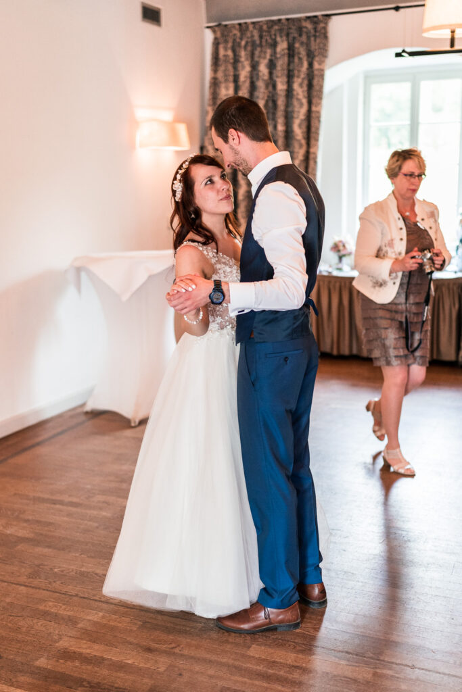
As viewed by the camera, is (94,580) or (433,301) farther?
(433,301)

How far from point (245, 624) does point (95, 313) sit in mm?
3352

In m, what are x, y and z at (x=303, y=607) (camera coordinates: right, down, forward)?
(0.25, 0.89, 2.45)

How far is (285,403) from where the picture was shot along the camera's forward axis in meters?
2.18

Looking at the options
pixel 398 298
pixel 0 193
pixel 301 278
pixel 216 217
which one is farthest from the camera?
pixel 0 193

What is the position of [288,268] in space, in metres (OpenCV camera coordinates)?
(0.16, -0.21, 1.98)

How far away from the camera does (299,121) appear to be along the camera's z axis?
6.43 m

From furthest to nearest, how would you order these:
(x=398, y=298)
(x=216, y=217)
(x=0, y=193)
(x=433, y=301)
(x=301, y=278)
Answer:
1. (x=433, y=301)
2. (x=0, y=193)
3. (x=398, y=298)
4. (x=216, y=217)
5. (x=301, y=278)

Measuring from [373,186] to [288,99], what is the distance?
1454mm

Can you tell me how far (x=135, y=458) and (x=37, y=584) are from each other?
1.32m

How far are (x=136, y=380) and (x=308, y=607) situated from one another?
2422 mm

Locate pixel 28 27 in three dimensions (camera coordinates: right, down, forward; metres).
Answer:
(-1.24, -1.96, 4.43)

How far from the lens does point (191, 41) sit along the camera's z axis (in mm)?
6559

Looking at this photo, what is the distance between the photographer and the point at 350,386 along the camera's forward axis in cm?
542

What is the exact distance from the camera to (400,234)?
3.58 m

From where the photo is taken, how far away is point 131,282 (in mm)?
4320

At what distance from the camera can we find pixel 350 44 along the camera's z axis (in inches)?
247

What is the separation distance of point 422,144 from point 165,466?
5.84m

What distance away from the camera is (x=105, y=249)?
17.9 ft

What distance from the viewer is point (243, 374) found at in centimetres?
220

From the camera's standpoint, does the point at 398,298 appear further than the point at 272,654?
Yes

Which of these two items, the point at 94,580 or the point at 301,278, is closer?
the point at 301,278

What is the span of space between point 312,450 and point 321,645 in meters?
1.90
